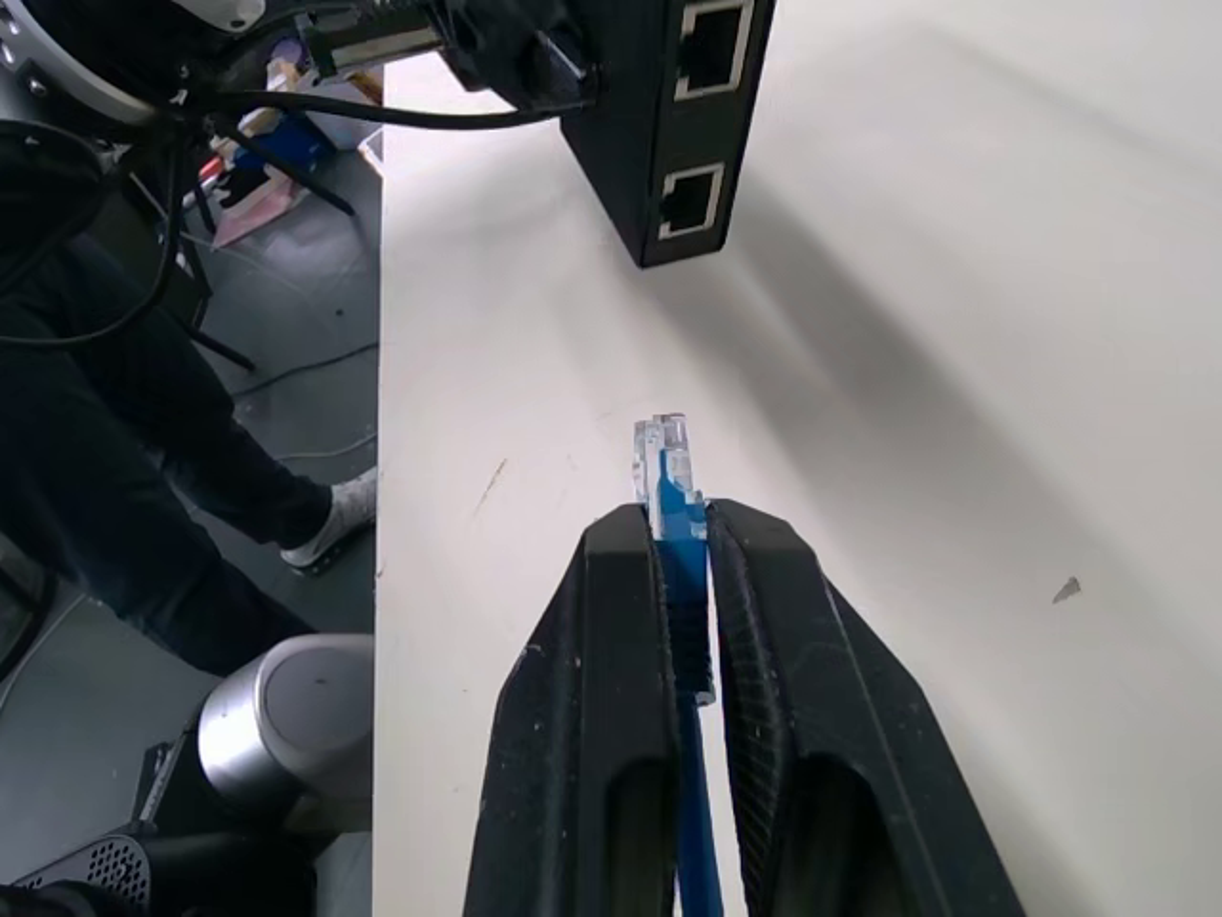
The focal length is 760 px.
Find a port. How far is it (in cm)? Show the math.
Pixel: (715, 33)
Edge pixels: (681, 47), (746, 53)
Span in pixels = √((746 − 681)² + (53 − 47)²) = 65 px
Physical span ≈ 1.1 cm
Depth = focal length × physical span ÷ span in pixels = 760 × 1.1 ÷ 65 = 12.9 cm
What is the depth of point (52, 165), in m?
0.218
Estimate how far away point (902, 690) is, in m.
0.066
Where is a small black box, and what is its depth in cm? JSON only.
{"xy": [659, 144], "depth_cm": 13.0}
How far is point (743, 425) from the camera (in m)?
0.212
